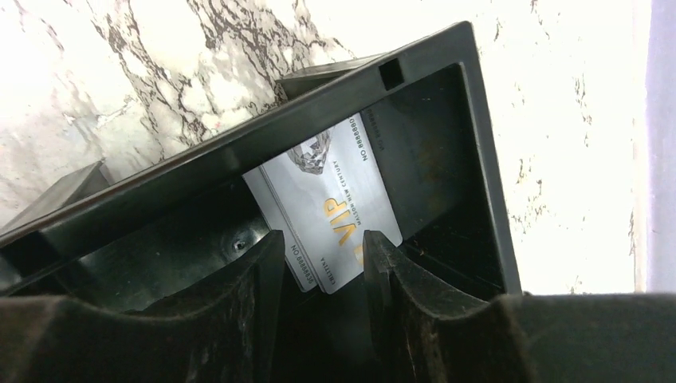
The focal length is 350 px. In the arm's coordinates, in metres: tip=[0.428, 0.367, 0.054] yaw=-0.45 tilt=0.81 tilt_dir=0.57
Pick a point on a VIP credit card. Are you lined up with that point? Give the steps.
VIP credit card: at (324, 181)
Spot straight below the gripper: (302, 222)
Gap right in the picture ≈ 0.012 m
Gap up in the picture ≈ 0.019 m
Picture right, in the arm's axes = (cos(yaw), sin(yaw)) = (cos(-0.45), sin(-0.45)) = (0.900, -0.435)
Picture up, in the arm's axes = (-sin(yaw), cos(yaw)) = (0.435, 0.900)
Move = gap right × picture right + gap up × picture up = 0.012 × (0.900, -0.435) + 0.019 × (0.435, 0.900) = (0.019, 0.012) m
New position = tip + move = (0.428, 0.367) + (0.019, 0.012) = (0.447, 0.379) m
Length of the move = √(0.019² + 0.012²) = 0.022 m
Lined up (within 0.02 m)? 0.022 ≥ 0.02, so no
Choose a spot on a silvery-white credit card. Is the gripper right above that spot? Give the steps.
Silvery-white credit card: at (254, 179)
Spot straight below the gripper: (302, 222)
Gap right in the picture ≈ -0.022 m
Gap up in the picture ≈ 0.023 m
Picture right, in the arm's axes = (cos(yaw), sin(yaw)) = (cos(-0.45), sin(-0.45)) = (0.900, -0.435)
Picture up, in the arm's axes = (-sin(yaw), cos(yaw)) = (0.435, 0.900)
Move = gap right × picture right + gap up × picture up = -0.022 × (0.900, -0.435) + 0.023 × (0.435, 0.900) = (-0.010, 0.030) m
New position = tip + move = (0.428, 0.367) + (-0.010, 0.030) = (0.418, 0.397) m
Length of the move = √((-0.010)² + 0.030²) = 0.032 m
Lined up (within 0.02 m)? 0.032 ≥ 0.02, so no
